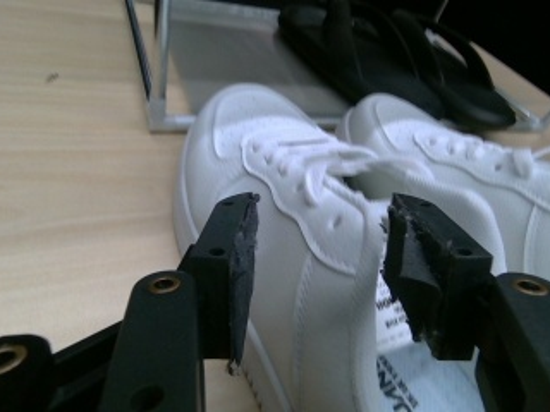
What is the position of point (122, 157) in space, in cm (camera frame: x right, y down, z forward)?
(-10.5, -3.4, 26.2)

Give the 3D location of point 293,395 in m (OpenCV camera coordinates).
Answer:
(0.006, 0.066, 0.128)

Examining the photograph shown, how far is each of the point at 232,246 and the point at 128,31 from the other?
0.391 meters

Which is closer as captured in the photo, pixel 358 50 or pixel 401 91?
pixel 401 91

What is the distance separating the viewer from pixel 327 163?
0.163 metres

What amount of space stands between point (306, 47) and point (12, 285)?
0.355 m

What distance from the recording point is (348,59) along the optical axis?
367mm

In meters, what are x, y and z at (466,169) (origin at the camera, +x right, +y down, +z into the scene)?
(0.105, -0.020, 0.200)

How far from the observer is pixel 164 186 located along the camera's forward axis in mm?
252

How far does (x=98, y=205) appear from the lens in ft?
0.751

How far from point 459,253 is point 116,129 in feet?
0.875

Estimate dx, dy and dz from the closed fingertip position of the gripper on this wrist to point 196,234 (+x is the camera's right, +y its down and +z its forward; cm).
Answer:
(-5.4, 0.7, 7.9)

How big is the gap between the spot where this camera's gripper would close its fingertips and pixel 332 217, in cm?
0.8

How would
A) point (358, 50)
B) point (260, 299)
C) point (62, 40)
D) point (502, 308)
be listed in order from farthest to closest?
point (358, 50)
point (62, 40)
point (260, 299)
point (502, 308)

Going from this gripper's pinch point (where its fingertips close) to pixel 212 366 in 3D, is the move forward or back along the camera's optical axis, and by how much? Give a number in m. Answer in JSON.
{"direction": "forward", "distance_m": 0.064}

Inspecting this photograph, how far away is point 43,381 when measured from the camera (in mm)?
56

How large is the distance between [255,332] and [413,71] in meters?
0.356

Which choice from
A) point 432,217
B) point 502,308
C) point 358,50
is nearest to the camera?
point 502,308

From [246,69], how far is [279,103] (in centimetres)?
16.1

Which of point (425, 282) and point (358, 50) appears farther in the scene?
point (358, 50)

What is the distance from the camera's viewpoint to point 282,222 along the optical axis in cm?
14.0

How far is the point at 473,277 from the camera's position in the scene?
0.235ft

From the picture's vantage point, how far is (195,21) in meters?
0.438

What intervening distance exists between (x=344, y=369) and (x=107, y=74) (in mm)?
318

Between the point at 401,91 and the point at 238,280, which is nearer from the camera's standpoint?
the point at 238,280

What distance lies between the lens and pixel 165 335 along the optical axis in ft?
0.187

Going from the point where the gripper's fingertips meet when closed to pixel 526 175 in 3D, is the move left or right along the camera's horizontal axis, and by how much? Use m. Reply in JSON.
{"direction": "right", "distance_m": 0.111}
